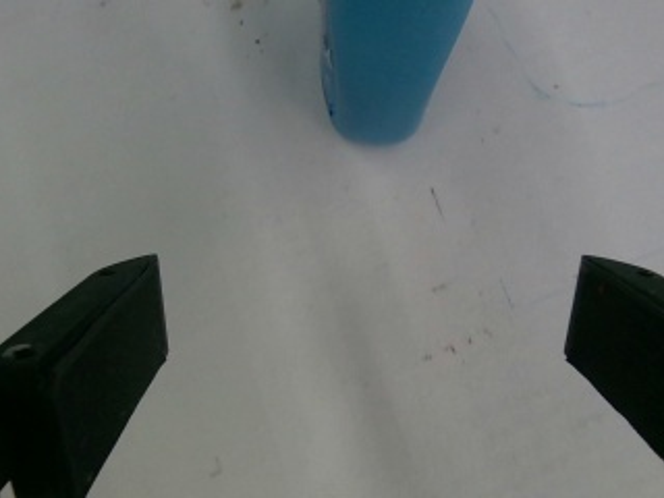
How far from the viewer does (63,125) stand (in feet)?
0.720

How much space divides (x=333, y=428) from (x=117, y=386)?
0.143m

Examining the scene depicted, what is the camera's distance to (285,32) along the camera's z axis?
22.2cm

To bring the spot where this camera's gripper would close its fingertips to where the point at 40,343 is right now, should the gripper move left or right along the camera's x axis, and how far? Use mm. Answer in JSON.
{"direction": "left", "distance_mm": 48}

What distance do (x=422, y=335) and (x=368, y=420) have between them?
0.045 metres

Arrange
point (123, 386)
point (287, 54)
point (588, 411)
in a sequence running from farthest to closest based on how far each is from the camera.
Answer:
1. point (287, 54)
2. point (588, 411)
3. point (123, 386)

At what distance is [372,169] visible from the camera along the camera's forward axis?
0.214 metres

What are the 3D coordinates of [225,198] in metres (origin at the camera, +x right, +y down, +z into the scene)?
(-0.051, -0.024, 0.214)

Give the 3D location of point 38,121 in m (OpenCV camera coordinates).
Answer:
(-0.146, -0.064, 0.220)

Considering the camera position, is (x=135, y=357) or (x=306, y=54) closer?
(x=135, y=357)

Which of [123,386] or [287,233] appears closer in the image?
[123,386]

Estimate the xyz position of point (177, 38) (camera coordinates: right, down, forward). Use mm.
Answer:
(-77, -106, 223)

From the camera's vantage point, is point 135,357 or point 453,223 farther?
point 453,223

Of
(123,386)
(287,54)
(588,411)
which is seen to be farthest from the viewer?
(287,54)

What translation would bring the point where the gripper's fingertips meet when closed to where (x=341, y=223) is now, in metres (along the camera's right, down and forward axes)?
(-0.002, -0.019, 0.099)

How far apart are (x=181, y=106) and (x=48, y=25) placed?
8.4 centimetres

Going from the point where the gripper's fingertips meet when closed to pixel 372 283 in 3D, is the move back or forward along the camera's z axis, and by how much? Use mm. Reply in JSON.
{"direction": "forward", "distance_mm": 96}

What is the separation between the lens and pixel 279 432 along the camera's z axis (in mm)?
202

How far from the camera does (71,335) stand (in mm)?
66

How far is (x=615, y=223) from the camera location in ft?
0.685

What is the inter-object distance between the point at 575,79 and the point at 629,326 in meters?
0.177

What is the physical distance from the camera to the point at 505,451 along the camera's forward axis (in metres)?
0.200

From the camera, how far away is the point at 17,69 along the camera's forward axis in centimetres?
22.3

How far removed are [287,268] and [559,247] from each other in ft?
0.411

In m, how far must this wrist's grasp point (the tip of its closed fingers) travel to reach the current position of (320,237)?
0.100

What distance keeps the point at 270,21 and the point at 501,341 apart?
0.189 m

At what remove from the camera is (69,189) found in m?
0.216
